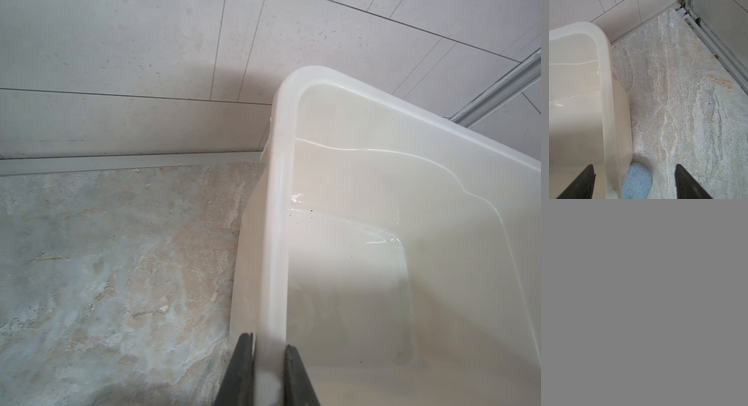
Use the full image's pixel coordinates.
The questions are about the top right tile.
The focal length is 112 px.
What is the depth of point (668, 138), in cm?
26.2
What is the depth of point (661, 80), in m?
0.305
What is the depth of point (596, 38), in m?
0.130
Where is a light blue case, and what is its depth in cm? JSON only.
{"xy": [637, 179], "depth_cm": 24.3}
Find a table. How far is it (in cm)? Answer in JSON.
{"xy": [694, 103], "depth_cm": 26.7}
